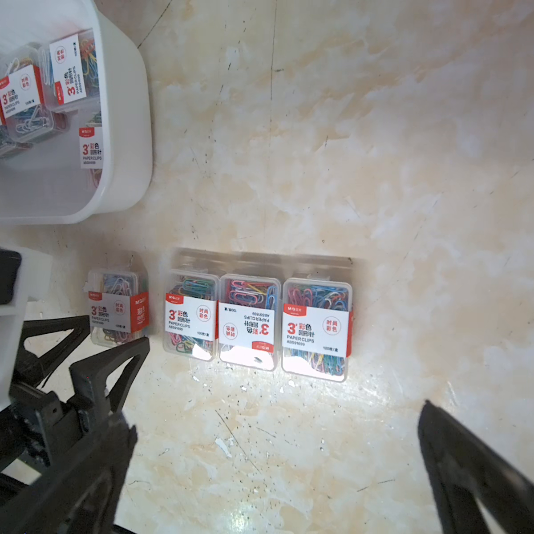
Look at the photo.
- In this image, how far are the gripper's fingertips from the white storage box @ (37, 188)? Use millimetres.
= 356
